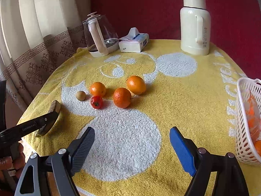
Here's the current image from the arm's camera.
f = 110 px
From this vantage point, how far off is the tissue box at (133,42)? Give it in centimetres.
~39.0 centimetres

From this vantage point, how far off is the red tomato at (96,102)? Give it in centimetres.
~22.5 centimetres

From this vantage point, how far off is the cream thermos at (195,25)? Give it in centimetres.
~26.8 centimetres

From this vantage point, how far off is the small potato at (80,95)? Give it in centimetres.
~25.7 centimetres

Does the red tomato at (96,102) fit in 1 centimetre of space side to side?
no

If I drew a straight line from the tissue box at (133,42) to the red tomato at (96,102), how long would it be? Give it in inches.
~11.4 inches

